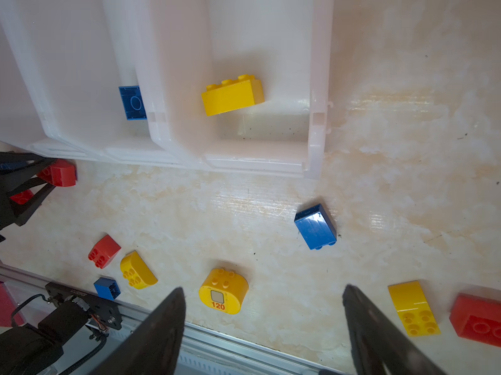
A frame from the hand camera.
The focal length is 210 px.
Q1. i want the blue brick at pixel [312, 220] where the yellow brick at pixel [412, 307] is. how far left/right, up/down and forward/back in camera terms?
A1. Right: 106 millimetres, down: 87 millimetres, back: 1 millimetre

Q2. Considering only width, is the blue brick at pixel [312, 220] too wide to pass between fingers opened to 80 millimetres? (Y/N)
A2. N

